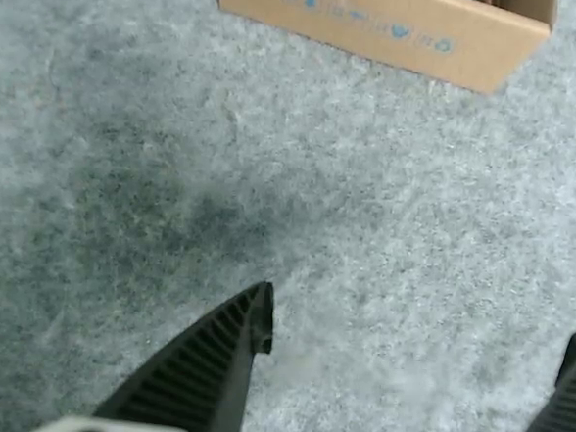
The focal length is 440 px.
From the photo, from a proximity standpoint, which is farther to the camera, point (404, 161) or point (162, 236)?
point (404, 161)

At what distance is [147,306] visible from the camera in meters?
0.187

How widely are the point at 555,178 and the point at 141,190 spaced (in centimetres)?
20.7

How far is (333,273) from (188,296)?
2.52 inches

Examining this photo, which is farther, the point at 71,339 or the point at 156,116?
the point at 156,116

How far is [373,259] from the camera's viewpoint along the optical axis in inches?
8.00

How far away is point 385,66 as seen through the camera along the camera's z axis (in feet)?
0.764

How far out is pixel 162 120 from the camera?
209mm

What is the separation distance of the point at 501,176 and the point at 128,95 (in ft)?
0.616

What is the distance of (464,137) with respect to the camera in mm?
227

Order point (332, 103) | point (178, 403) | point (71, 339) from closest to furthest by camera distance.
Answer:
1. point (178, 403)
2. point (71, 339)
3. point (332, 103)

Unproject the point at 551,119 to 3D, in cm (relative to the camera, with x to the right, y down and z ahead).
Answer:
(14.4, -5.3, 23.7)

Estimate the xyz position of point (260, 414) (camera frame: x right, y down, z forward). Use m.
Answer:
(-0.011, 0.081, 0.181)

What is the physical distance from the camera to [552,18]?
0.192 m

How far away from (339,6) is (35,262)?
0.173 m

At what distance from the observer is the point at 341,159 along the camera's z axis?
0.705 feet

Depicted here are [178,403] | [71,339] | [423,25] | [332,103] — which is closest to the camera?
[178,403]

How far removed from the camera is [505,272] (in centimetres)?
21.0

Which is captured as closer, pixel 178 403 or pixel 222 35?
pixel 178 403

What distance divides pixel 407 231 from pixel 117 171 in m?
0.136

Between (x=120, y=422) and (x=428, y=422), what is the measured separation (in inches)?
5.97

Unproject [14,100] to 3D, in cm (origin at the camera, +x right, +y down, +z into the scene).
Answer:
(-12.3, -5.2, 20.3)

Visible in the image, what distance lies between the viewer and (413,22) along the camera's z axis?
0.201 m
